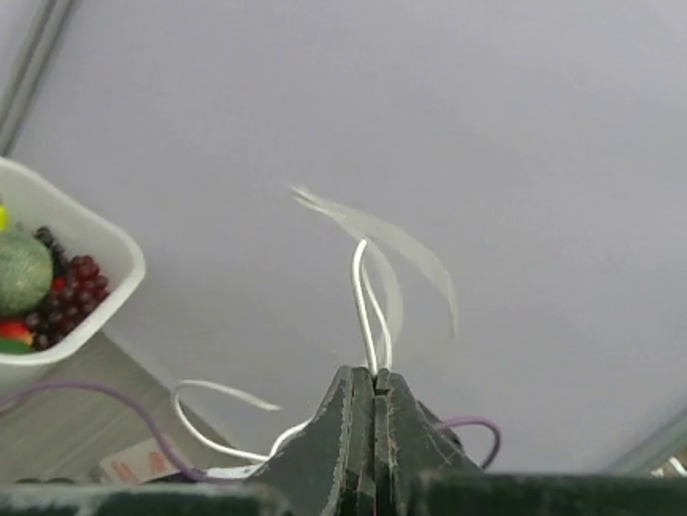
Input: Which of these two is further from the camera: pixel x=586, y=373, pixel x=73, y=88?
Output: Pixel x=73, y=88.
Input: what is distance of pixel x=441, y=338 to the camera
(Unit: centimeters)
Output: Approximately 85.7 cm.
Input: What's the depth of pixel x=276, y=65 in this frame? (Unit: centimeters)
Output: Approximately 83.1 cm.
Input: How far does the camera sit from pixel x=289, y=323? (Unit: centimeters)
Output: Approximately 93.7 cm.
Input: So how far is pixel x=3, y=89 from pixel x=276, y=65? (Unit: centimeters)
Output: Approximately 43.1 cm.
Input: Which is closer to where the photo was taken from, pixel x=3, y=89 or pixel x=370, y=194?
Output: Pixel x=370, y=194.
Input: Quick check: how far is pixel x=441, y=338 from pixel x=586, y=373? (Unit: centimeters)
Output: Approximately 19.8 cm.
